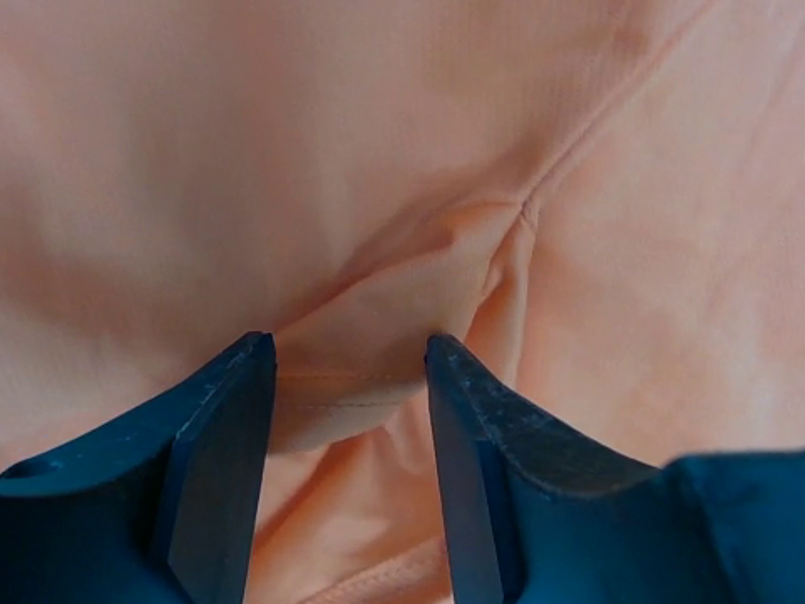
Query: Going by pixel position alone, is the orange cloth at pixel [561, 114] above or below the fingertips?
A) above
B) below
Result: A
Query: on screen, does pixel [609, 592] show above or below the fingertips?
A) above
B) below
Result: B
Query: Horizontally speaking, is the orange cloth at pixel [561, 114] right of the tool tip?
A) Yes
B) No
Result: A
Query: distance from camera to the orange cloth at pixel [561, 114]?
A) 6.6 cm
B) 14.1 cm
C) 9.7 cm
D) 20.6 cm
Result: B
